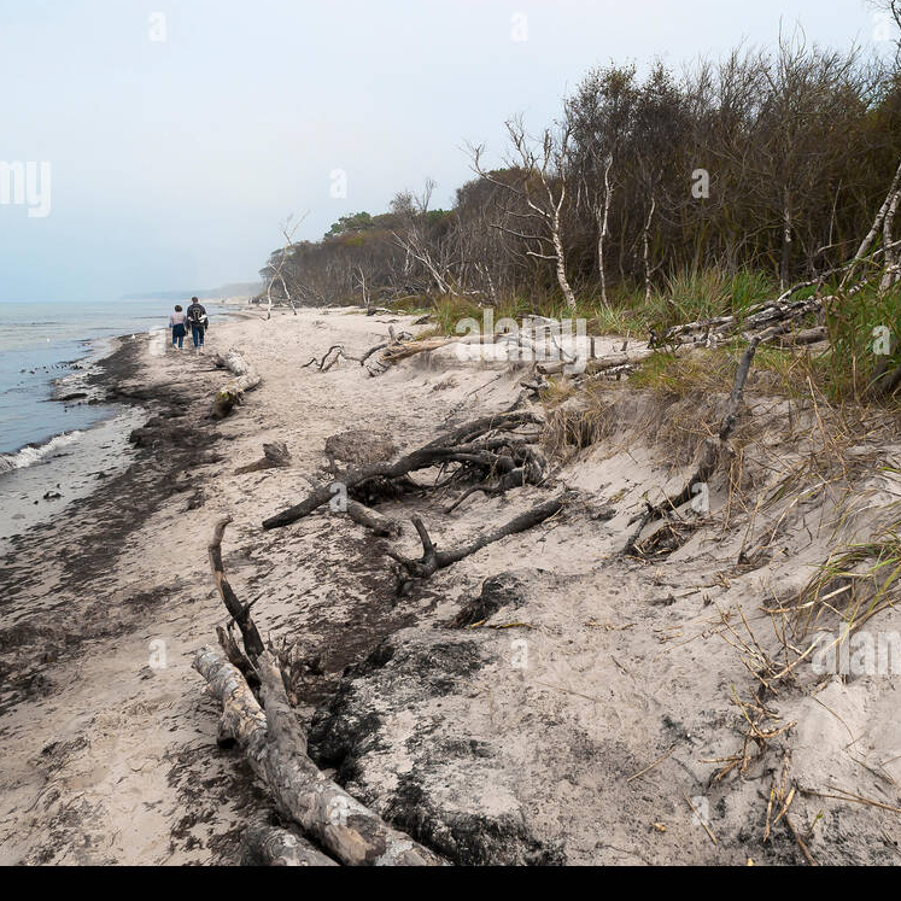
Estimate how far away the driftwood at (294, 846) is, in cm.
178.2
